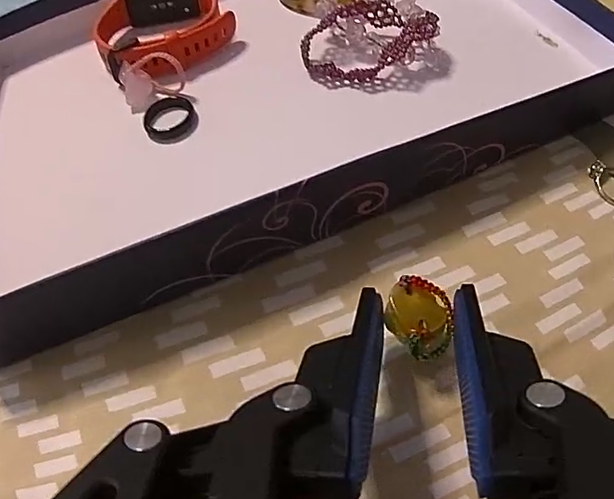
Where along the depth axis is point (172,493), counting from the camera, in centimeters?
roughly 7 centimeters
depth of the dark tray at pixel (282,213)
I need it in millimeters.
roughly 140 millimeters
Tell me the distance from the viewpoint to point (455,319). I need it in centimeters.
roughly 11 centimeters
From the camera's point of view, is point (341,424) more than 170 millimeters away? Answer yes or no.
no
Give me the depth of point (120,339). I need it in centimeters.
roughly 14 centimeters
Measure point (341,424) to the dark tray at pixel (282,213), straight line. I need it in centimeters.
roughly 7 centimeters
